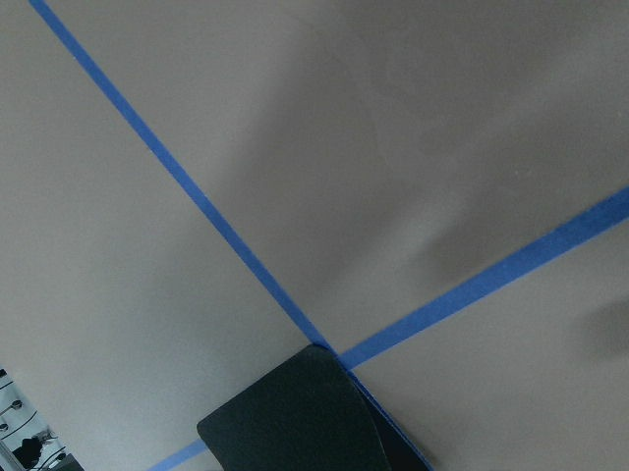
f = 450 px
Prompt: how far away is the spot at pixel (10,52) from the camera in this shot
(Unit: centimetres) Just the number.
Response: 29.7

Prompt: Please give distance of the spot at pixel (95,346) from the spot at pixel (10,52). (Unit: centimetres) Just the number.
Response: 23.5

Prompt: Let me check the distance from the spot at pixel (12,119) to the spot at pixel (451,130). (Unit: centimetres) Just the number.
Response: 31.1

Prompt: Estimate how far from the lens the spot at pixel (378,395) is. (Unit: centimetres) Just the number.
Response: 24.9

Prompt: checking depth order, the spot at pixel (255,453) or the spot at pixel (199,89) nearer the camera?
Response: spot at pixel (199,89)

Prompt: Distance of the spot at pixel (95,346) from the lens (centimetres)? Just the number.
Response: 38.8

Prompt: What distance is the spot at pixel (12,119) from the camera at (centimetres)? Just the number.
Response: 32.4

